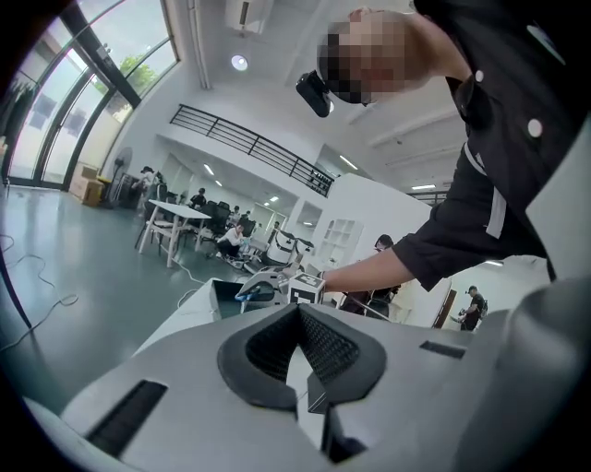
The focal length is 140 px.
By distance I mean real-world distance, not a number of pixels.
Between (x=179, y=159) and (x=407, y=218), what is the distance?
796.9cm

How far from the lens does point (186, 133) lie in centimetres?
299.2

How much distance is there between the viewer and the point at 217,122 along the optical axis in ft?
11.00

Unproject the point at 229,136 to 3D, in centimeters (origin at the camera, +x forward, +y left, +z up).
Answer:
(363.0, 212.3, 314.0)

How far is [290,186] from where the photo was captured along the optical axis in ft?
14.22

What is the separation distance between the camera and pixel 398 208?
2.24 meters

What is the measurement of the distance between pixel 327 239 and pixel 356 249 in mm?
870

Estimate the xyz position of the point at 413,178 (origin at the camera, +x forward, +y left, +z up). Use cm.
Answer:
(544.4, -576.3, 284.9)

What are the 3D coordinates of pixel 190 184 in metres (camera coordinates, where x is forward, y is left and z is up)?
(6.125, 5.604, 2.707)

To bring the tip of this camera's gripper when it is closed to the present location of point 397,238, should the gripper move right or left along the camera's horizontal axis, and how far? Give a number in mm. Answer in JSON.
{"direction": "right", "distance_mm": 1722}

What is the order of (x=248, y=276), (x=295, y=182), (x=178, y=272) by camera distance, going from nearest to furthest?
(x=178, y=272) < (x=248, y=276) < (x=295, y=182)

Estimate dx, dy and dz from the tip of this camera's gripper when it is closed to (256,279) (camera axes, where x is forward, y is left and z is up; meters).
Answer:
(0.210, 0.105, -0.053)

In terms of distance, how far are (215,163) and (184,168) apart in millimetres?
2781

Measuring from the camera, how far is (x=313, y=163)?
15.503 ft

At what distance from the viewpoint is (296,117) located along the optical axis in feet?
13.83

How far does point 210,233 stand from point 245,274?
1909 mm

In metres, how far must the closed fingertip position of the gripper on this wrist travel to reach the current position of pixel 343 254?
2.91

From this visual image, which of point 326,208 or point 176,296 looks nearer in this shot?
point 176,296

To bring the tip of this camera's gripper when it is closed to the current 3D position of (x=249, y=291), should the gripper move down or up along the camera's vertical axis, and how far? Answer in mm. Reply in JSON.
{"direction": "down", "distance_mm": 86}

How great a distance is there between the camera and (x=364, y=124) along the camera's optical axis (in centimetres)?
434.6

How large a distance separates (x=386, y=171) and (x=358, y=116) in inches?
115.12

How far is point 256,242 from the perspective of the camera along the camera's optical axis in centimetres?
367.2

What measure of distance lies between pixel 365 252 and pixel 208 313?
2.79 metres

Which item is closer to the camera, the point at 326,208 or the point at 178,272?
the point at 178,272

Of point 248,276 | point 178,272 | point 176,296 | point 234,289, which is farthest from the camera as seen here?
point 248,276

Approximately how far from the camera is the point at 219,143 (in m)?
3.38

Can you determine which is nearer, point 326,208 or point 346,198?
point 346,198
